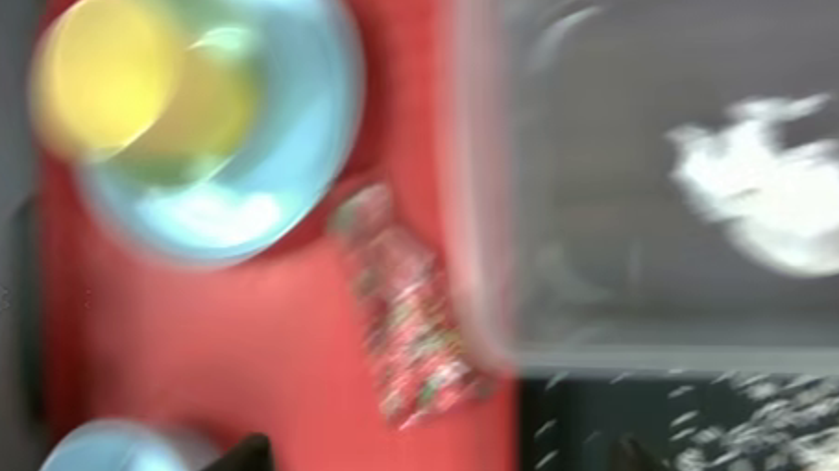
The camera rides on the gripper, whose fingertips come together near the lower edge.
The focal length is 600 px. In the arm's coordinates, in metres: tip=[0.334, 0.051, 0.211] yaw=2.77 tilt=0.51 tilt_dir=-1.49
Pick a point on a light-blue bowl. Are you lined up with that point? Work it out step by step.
Light-blue bowl: at (209, 224)
Where the gripper would land: (524, 349)
Error right in the picture ≈ -0.199 m
Error up in the picture ≈ 0.052 m
Picture right, in the arm's axes = (cos(yaw), sin(yaw)) = (cos(2.77), sin(2.77)) = (-0.932, 0.363)
Picture up, in the arm's axes = (-sin(yaw), cos(yaw)) = (-0.363, -0.932)
Move = error right × picture right + error up × picture up = -0.199 × (-0.932, 0.363) + 0.052 × (-0.363, -0.932) = (0.167, -0.121) m
Goal = tip + move = (0.334, 0.051) + (0.167, -0.121) = (0.501, -0.070) m
Distance to move = √(0.167² + (-0.121)²) = 0.206 m
Lined up (within 0.02 m)? 0.206 ≥ 0.02, so no
